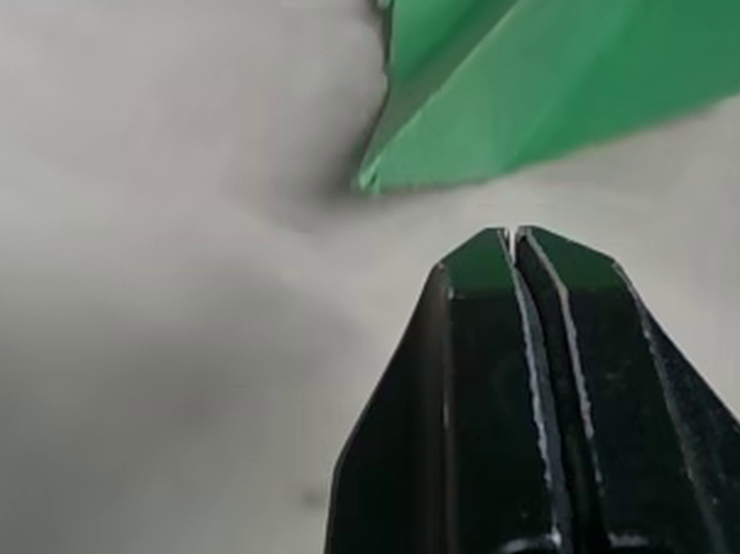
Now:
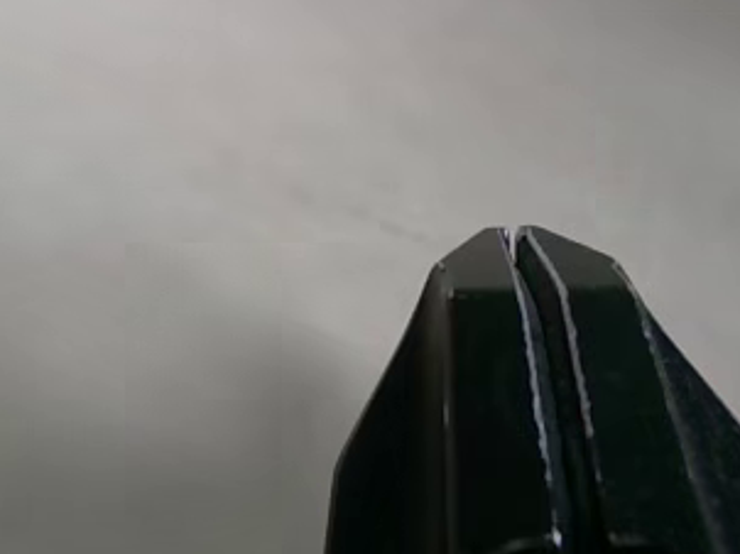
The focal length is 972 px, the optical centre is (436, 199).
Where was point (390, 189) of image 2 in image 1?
out of view
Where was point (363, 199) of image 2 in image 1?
out of view
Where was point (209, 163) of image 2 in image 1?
out of view
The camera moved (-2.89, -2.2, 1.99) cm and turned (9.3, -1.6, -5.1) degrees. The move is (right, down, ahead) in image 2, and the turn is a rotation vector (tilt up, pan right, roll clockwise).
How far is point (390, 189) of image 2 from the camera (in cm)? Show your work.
Same point in image 1: out of view, so can't triangulate
Estimated depth ≈ 15.7 cm
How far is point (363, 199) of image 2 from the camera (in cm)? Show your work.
Same point in image 1: out of view, so can't triangulate
Estimated depth ≈ 15.4 cm
